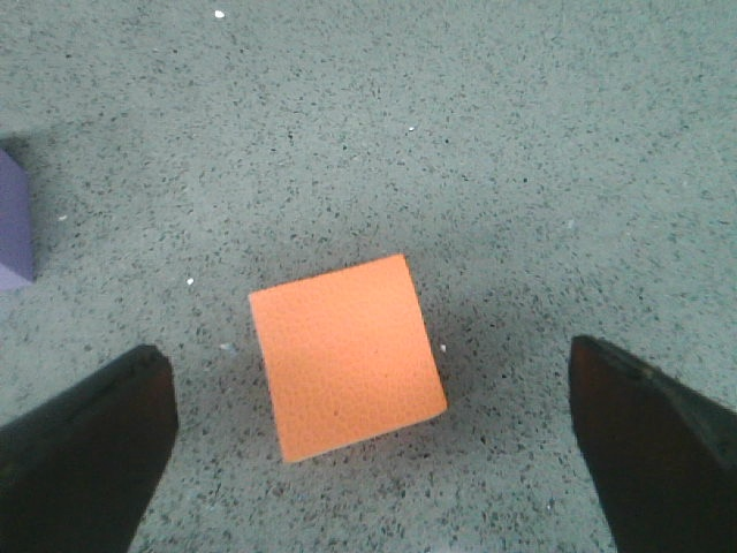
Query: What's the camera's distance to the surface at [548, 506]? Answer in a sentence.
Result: The depth of the surface at [548, 506] is 24.3 centimeters.
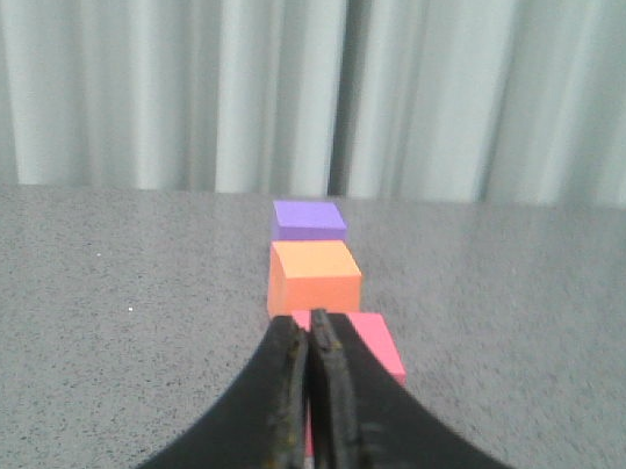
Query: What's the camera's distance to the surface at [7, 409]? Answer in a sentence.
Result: The depth of the surface at [7, 409] is 34.6 centimeters.
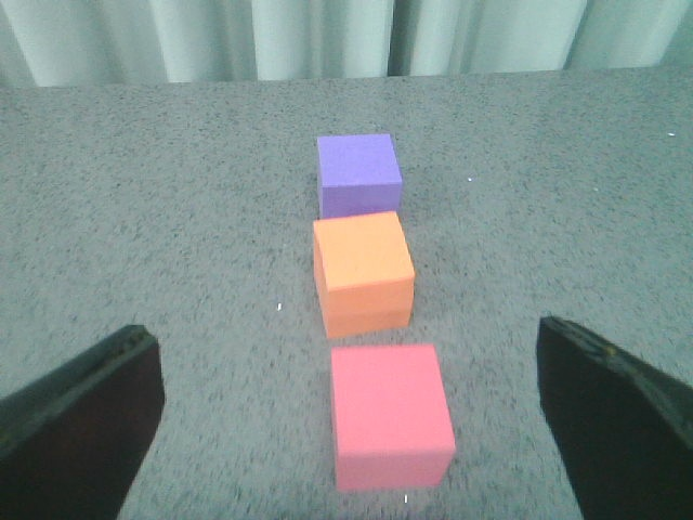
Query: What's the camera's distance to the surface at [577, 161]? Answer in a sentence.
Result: The depth of the surface at [577, 161] is 51.1 centimeters.
